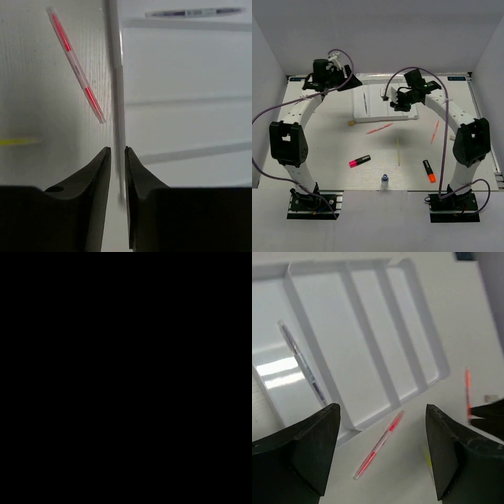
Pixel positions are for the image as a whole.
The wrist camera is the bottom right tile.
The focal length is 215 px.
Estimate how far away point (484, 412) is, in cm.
29.0
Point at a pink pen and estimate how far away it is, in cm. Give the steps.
Location: (380, 443)
Edges: (355, 479), (403, 411)
Apparent span = √((403 - 355)² + (479 - 411)²) = 83 px
Physical span ≈ 15.4 cm
Distance from the camera = focal length × physical span / apparent span = 215 × 15.4 / 83 = 39.9 cm
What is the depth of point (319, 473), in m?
0.11
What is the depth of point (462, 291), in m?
0.60
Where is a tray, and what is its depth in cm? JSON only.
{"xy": [328, 323], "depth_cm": 35.4}
